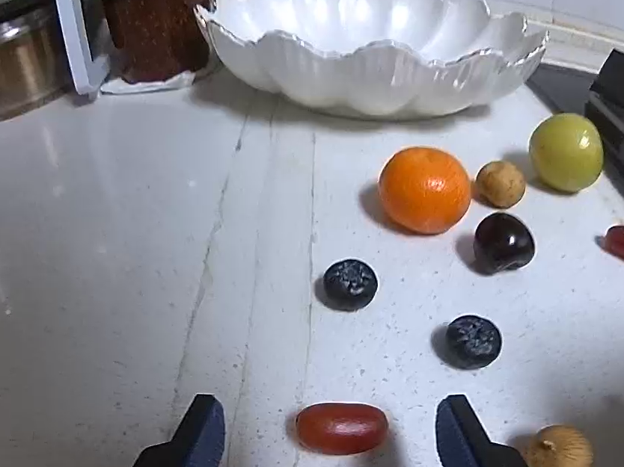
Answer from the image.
est. length of the red date seen at (342, 427) ... 1.2 in
the red date seen at (342, 427) depth value ... 5.5 in
